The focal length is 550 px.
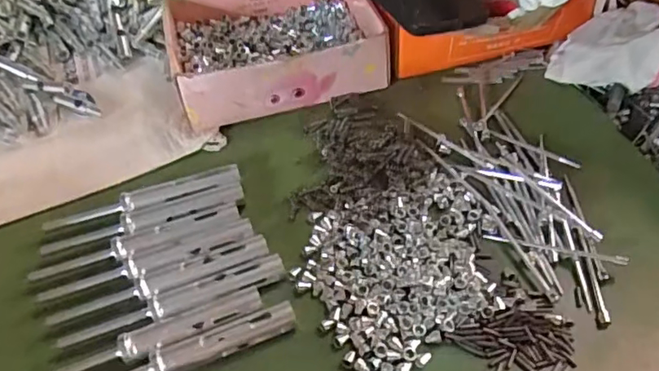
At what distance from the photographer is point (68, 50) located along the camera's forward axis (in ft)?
1.810

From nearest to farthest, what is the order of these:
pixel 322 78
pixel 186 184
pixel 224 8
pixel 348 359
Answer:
pixel 348 359
pixel 186 184
pixel 322 78
pixel 224 8

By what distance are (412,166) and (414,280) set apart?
0.096m

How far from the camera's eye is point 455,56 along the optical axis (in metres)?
0.475

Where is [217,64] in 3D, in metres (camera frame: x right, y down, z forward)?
(-0.098, -0.107, 0.493)

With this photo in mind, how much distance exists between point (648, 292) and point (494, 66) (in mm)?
236

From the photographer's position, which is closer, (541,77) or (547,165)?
(547,165)

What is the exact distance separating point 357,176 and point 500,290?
13.2cm

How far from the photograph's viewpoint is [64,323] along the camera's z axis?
1.149ft

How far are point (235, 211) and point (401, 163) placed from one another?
12.7cm

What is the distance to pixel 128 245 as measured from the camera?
14.95 inches

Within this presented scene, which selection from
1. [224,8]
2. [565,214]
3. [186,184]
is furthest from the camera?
[224,8]

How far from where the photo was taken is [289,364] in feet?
1.076

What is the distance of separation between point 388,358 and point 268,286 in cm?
9.2

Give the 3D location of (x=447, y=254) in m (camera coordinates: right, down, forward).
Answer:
(0.078, 0.046, 0.357)

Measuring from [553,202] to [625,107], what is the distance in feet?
0.451

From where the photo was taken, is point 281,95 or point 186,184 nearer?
point 186,184

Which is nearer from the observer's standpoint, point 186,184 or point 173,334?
point 173,334

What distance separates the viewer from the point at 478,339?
0.322 m

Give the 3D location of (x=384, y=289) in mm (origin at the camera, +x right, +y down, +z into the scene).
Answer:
(36, 67, 347)

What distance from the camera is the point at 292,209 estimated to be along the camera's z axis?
1.319 feet

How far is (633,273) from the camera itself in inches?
13.36

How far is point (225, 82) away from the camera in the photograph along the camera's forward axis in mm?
433
